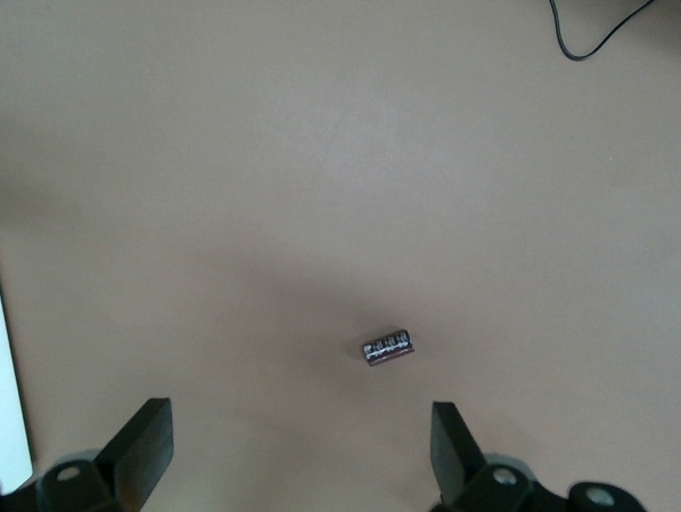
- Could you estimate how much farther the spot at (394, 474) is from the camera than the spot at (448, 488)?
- Approximately 49.2 cm.
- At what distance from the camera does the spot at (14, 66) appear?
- Approximately 56.2 cm.
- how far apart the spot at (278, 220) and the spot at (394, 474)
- Approximately 38.8 cm.
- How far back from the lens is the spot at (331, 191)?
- Approximately 56.9 cm.
